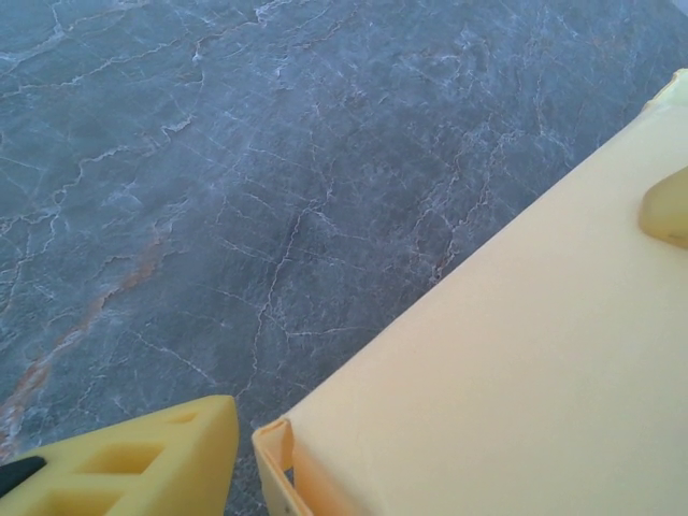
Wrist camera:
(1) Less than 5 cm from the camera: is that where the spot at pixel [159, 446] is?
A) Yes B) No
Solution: B
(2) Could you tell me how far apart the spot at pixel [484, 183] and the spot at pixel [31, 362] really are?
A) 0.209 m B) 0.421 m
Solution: A
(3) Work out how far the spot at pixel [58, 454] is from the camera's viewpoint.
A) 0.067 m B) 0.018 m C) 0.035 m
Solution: A
